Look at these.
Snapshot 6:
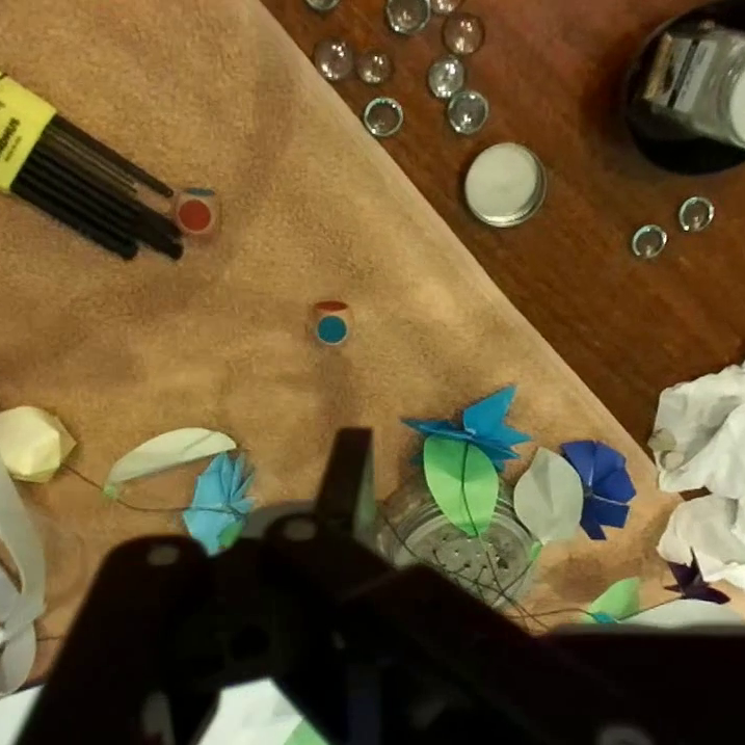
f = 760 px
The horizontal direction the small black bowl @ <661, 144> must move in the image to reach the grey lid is left.
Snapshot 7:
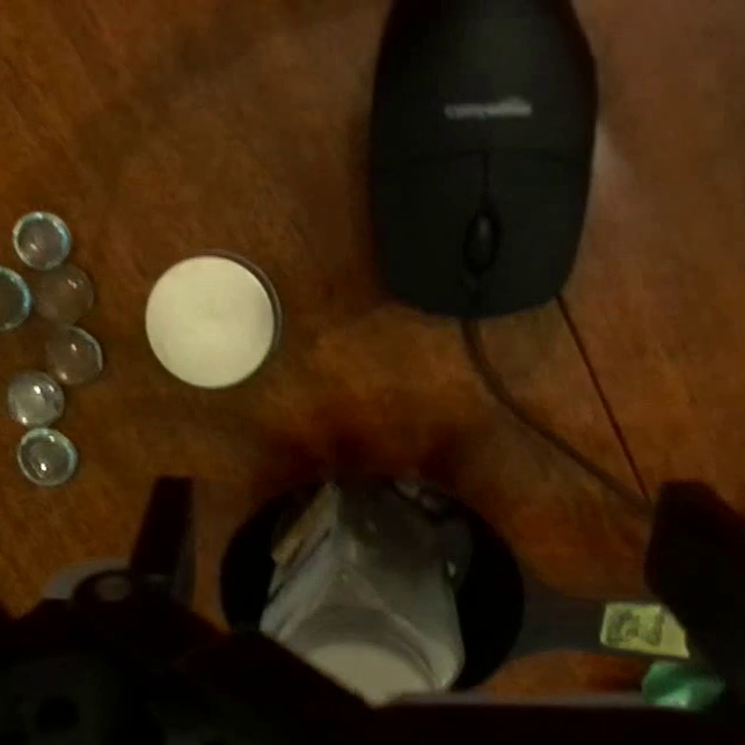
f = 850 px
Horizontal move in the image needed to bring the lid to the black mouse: right.
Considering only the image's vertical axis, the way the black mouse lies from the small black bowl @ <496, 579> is up.
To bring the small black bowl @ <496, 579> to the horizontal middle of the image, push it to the left.
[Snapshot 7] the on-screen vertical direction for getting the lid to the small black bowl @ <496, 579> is down
